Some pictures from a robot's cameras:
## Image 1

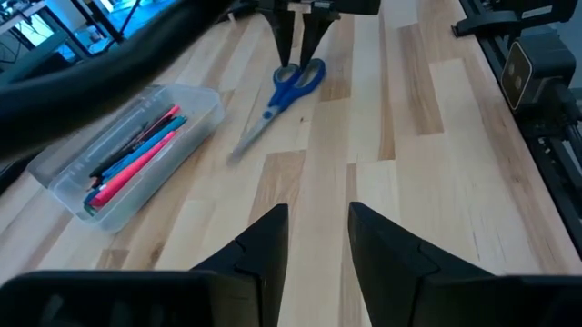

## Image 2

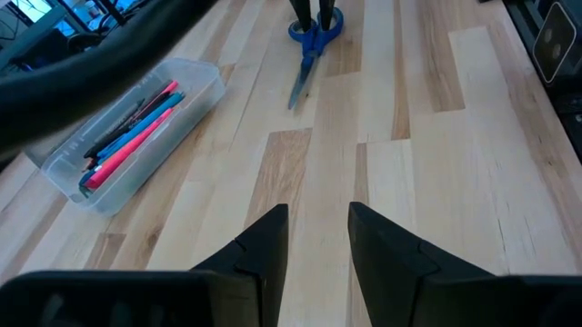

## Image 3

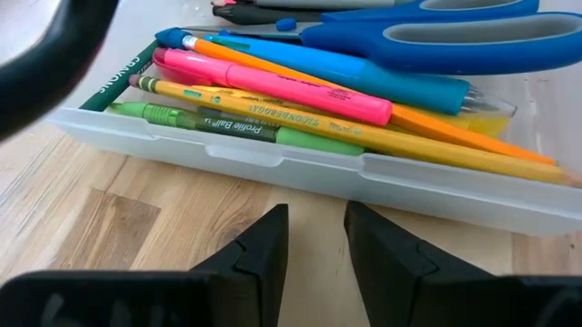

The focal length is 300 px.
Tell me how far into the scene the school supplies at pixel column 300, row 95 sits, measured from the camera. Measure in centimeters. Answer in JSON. {"answer_cm": 10.5}
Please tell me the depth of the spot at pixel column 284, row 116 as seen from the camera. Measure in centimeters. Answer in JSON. {"answer_cm": 10.4}
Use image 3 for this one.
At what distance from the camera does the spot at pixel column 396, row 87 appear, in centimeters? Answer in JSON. {"answer_cm": 9.9}
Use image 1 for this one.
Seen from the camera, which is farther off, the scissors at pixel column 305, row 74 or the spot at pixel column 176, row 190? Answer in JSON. {"answer": "scissors at pixel column 305, row 74"}
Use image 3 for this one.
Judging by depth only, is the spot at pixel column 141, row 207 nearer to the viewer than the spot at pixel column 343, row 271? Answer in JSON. {"answer": false}
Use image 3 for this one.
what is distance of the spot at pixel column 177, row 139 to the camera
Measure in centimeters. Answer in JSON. {"answer_cm": 10.2}
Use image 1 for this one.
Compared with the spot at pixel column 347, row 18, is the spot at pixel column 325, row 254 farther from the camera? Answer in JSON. {"answer": false}
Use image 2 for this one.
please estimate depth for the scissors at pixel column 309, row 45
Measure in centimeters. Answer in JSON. {"answer_cm": 37.0}
